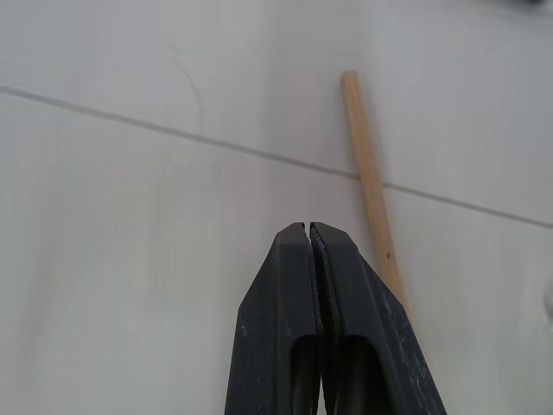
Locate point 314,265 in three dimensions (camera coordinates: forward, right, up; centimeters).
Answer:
(7.7, 0.8, -1.3)

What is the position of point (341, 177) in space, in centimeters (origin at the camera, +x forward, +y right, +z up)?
(16.2, 3.0, 1.4)

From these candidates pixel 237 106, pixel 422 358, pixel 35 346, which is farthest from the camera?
pixel 237 106

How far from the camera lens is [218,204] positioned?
5.97 inches

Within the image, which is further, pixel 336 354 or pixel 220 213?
pixel 220 213

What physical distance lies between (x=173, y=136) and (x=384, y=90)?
0.111m

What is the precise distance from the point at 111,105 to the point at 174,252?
0.238 ft

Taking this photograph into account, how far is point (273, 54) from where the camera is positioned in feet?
0.576

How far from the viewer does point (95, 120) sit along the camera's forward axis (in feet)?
0.493

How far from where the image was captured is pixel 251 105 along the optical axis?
165 mm

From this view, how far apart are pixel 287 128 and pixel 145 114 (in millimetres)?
65

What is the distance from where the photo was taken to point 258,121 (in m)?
0.163

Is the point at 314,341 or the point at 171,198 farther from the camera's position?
the point at 171,198

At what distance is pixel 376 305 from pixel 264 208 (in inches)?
3.72

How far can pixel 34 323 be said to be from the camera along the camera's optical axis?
12.8cm

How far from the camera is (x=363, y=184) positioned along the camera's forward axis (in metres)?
0.160

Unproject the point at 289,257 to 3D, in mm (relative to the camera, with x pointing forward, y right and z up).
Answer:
(74, 3, -11)

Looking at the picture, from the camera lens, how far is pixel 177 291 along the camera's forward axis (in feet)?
0.455

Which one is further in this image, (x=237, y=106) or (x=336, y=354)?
(x=237, y=106)

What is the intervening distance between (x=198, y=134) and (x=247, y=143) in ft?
0.075

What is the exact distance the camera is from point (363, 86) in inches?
7.02

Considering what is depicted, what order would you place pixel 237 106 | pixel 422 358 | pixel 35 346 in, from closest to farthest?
pixel 422 358 < pixel 35 346 < pixel 237 106

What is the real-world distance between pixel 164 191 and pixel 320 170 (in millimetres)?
72
